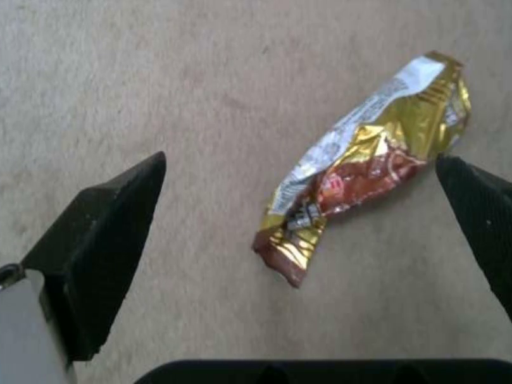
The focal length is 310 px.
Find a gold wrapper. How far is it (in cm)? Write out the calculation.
Pixel: (366, 165)
Edge pixels: (260, 256), (461, 73)
Apparent span = sqrt((461 - 260)^2 + (256 - 73)^2) = 272 px
Actual span: about 21.3 cm
Distance from the camera = focal length * actual span / apparent span = 310 * 21.3 / 272 = 24.3 cm
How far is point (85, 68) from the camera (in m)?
0.296
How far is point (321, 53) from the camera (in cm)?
31.1
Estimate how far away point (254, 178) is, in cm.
26.0
